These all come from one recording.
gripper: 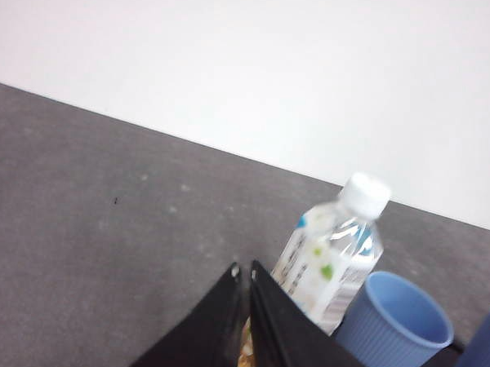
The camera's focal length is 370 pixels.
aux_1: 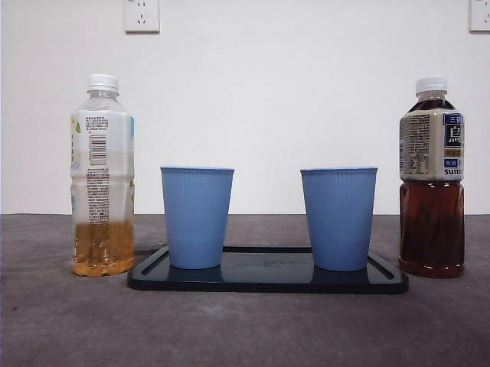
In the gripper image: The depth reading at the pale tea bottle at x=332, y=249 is ten inches.
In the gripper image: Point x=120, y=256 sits sixteen inches from the camera.
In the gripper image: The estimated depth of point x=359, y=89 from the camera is thirty inches.
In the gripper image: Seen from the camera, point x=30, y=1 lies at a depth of twenty-four inches.
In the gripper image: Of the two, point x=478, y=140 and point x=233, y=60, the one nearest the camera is point x=233, y=60.
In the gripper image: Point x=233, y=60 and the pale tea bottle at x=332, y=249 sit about twenty-one inches from each other.
